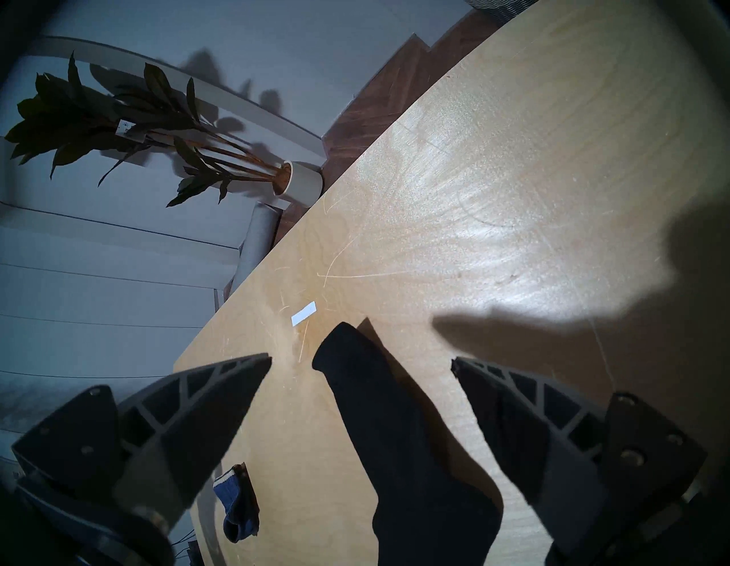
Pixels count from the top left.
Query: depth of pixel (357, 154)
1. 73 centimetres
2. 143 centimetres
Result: 2
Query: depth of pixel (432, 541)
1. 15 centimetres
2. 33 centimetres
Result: 1
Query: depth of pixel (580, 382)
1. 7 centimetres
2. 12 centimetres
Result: 2
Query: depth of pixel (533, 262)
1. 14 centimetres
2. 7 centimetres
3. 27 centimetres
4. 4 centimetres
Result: 1
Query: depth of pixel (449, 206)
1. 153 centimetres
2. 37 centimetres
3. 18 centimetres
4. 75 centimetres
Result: 3
